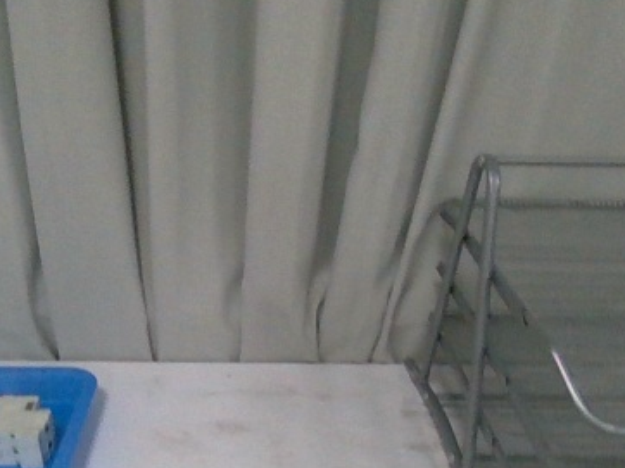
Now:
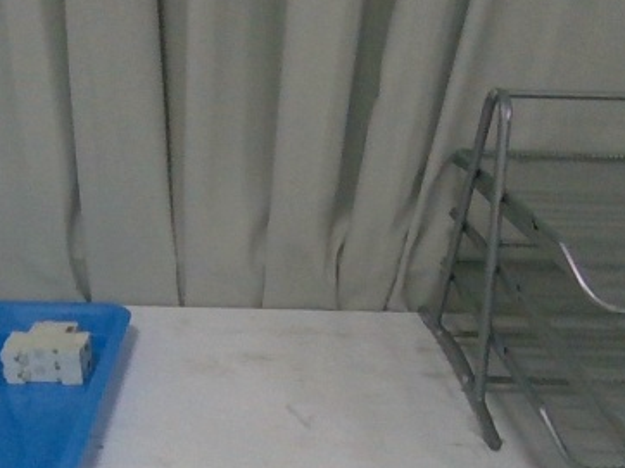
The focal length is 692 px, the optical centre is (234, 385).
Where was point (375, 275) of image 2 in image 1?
[358, 329]
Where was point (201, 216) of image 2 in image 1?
[170, 273]
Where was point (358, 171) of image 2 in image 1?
[337, 225]
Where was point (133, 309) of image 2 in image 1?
[102, 369]
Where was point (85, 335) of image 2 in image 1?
[45, 414]
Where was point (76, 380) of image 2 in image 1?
[36, 465]
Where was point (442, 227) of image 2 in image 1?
[429, 281]
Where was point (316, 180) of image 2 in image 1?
[292, 236]
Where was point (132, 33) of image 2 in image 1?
[85, 87]
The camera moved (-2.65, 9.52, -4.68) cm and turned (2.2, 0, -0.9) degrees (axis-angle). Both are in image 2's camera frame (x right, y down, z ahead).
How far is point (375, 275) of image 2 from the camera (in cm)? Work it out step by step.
Match in image 1: (358, 329)
Lens distortion: small
With the camera's turn undone = (358, 329) rotated by (-2.2, 0, 0.9) degrees = (358, 358)
Disparity in y = 358 - 275 = 83 px
Pixels from centre = 358 - 385 = -27 px
Depth = (focal length × move down - pixels from centre × move ahead) / disparity = (692 × 9.52 - (-27) × (-4.68)) / 83 = (6587.84 - 126.36) / 83 = 6461.48 / 83 = 77.8 cm
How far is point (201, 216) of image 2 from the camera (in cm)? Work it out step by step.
Match in image 1: (170, 273)
Lens distortion: small
With the camera's turn undone = (170, 273) rotated by (-2.2, 0, 0.9) degrees = (172, 299)
Disparity in y = 299 - 216 = 83 px
Pixels from centre = 299 - 385 = -86 px
Depth = (focal length × move down - pixels from centre × move ahead) / disparity = (692 × 9.52 - (-86) × (-4.68)) / 83 = (6587.84 - 402.48) / 83 = 6185.36 / 83 = 74.5 cm
